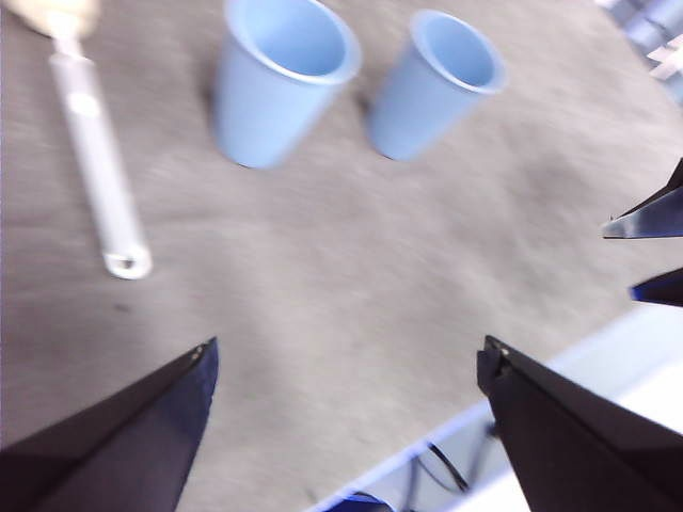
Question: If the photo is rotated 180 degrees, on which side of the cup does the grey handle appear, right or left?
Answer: right

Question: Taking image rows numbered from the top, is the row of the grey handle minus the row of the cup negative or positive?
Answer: positive

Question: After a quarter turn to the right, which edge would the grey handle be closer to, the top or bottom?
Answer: top

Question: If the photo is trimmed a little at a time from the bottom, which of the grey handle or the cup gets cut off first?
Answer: the grey handle

